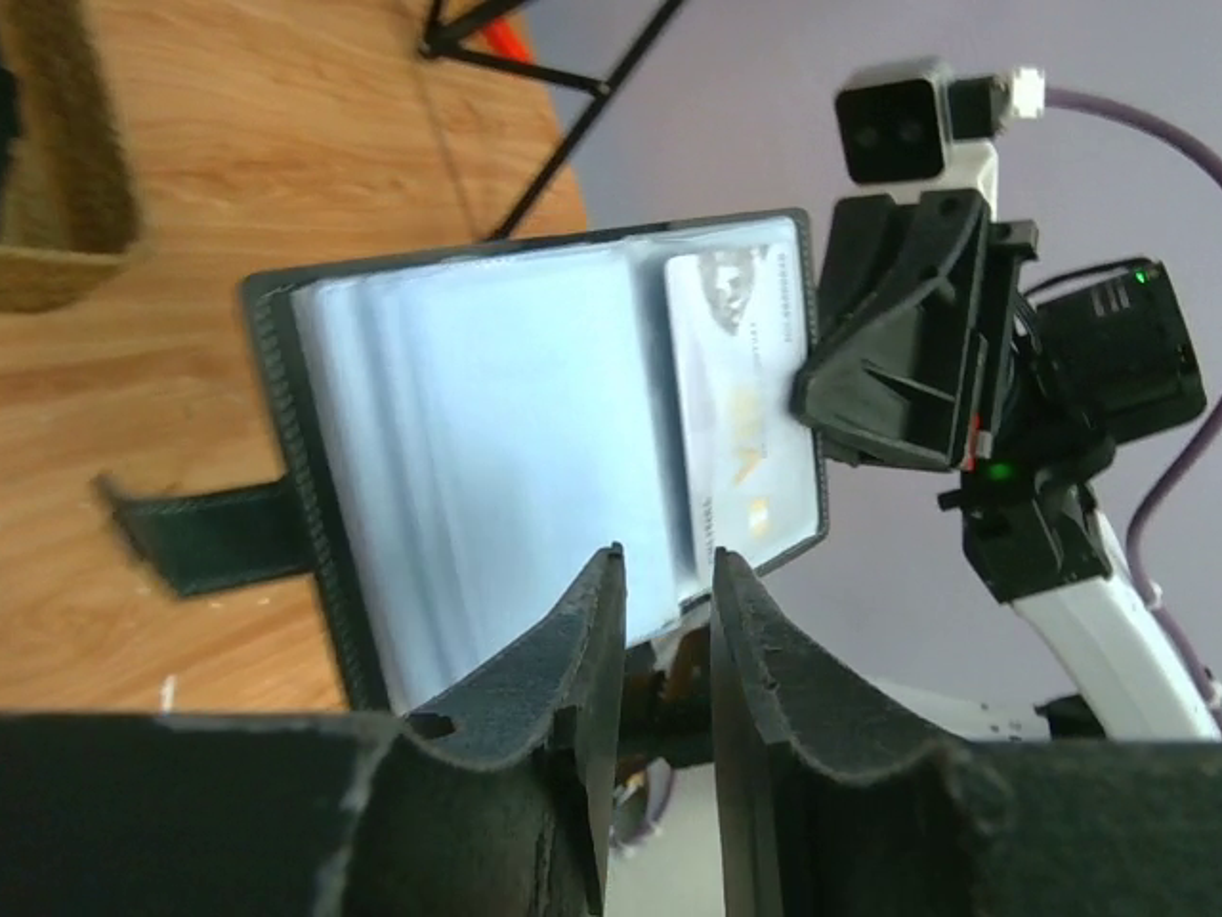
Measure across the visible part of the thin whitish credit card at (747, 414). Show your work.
True size ≈ 8.9 cm
Edges: (730, 249), (763, 563)
Size in the image = √((763 − 730)² + (563 − 249)²) = 316 px
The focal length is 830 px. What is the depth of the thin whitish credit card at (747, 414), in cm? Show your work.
Depth = focal length × true size / size in the image = 830 × 8.9 / 316 = 23.4 cm
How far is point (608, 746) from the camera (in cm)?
10.5
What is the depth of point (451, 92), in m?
0.664
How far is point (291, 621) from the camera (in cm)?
43.7
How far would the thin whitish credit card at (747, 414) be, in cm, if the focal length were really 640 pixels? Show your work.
Depth = focal length × true size / size in the image = 640 × 8.9 / 316 = 18.0 cm
